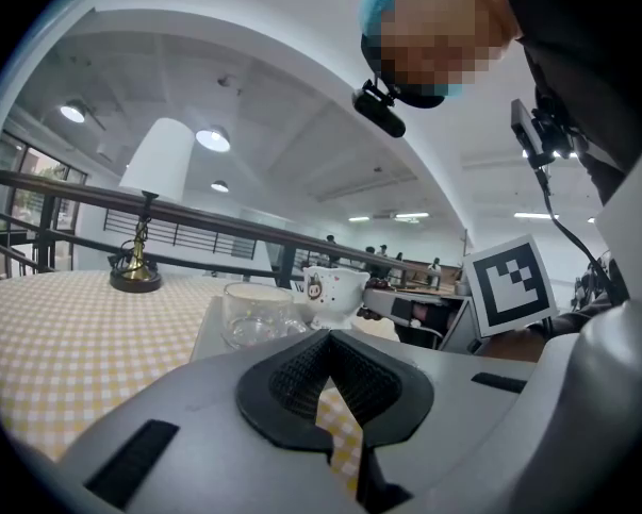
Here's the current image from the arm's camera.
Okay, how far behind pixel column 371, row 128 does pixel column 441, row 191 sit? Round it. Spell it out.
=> sixty-three centimetres
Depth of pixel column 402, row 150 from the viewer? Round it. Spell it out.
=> one hundred thirty centimetres
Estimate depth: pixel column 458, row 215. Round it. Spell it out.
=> two hundred twenty-eight centimetres
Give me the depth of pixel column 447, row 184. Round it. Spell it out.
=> one hundred ninety centimetres
